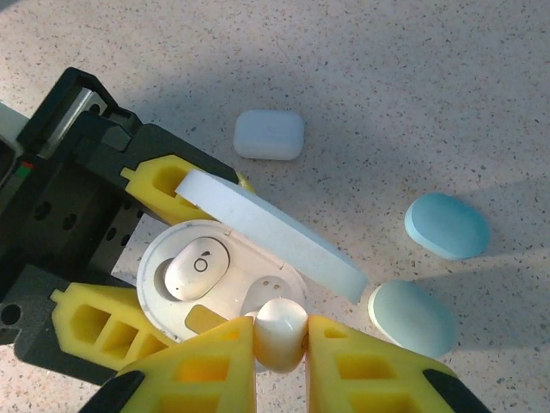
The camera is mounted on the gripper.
The nearer to the camera, of the spot at pixel 94,238 and the spot at pixel 378,22, is the spot at pixel 94,238.
Seen from the camera, the spot at pixel 54,322 lies at a depth of 0.102 m.
The estimated distance from the spot at pixel 58,83 to the spot at pixel 94,238 is 0.063 m.
The photo places the spot at pixel 58,83 at a depth of 0.120 m.
Looking through the camera, the spot at pixel 362,32 is about 0.332 m away.
The spot at pixel 362,32 and the spot at pixel 54,322 are 0.348 m apart.
